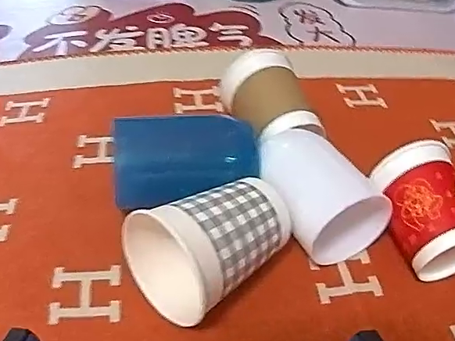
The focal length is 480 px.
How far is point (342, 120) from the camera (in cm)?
44.7
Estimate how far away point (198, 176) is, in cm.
32.3
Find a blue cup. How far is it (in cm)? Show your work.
Location: (183, 166)
Opposite edges: (112, 165), (258, 157)
Apparent span = sqrt((258 - 112)^2 + (165 - 157)^2) = 146 px
Real span: about 10.0 cm
Distance from the camera = focal length * real span / apparent span = 480 * 10.0 / 146 = 32.9 cm
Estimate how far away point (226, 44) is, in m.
0.56
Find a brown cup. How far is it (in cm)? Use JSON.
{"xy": [266, 95], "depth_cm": 37.4}
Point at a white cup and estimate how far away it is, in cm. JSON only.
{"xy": [325, 198], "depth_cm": 29.3}
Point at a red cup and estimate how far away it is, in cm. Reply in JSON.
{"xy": [432, 206], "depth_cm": 28.8}
